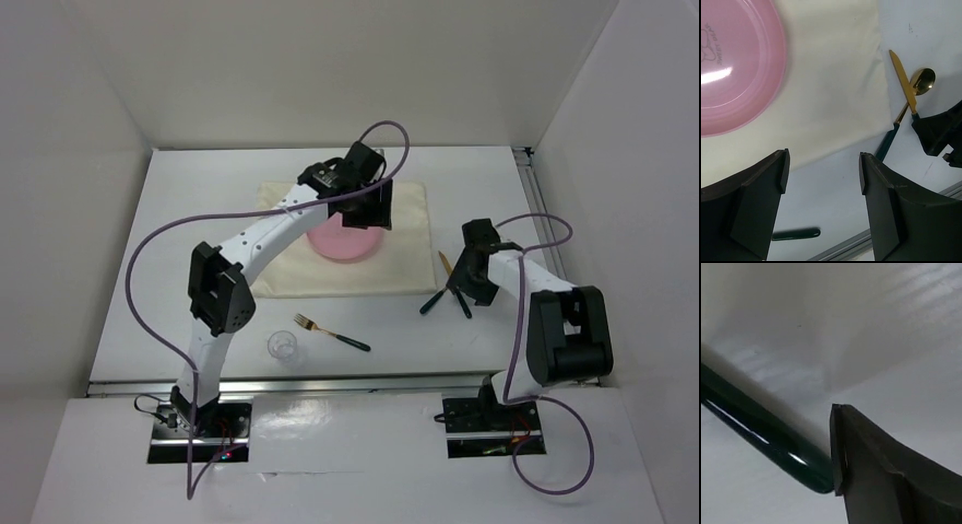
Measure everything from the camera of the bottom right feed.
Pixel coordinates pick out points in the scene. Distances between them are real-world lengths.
I'd like to know the distance between the spot at (x=732, y=383) and the spot at (x=702, y=438).
Answer:
It's about 29 millimetres.
I'd like to know the distance between the spot at (x=961, y=446) and the spot at (x=812, y=416).
Answer:
It's about 62 millimetres.
I'd like to know the distance between the spot at (x=736, y=359) and the spot at (x=730, y=268).
Answer:
It's about 33 millimetres.
Distance of the spot at (x=961, y=446) from the lens?
Answer:
About 182 millimetres.
Are the camera and the spot at (x=702, y=438) separated by more than 300 millimetres?
Answer:
no
Of the spot at (x=732, y=383) and the spot at (x=730, y=268), which lies nearer to the camera?
Answer:
The spot at (x=730, y=268) is closer to the camera.
Along the viewing direction, how far away is the spot at (x=812, y=416)?
Answer:
The spot at (x=812, y=416) sits about 167 millimetres away.
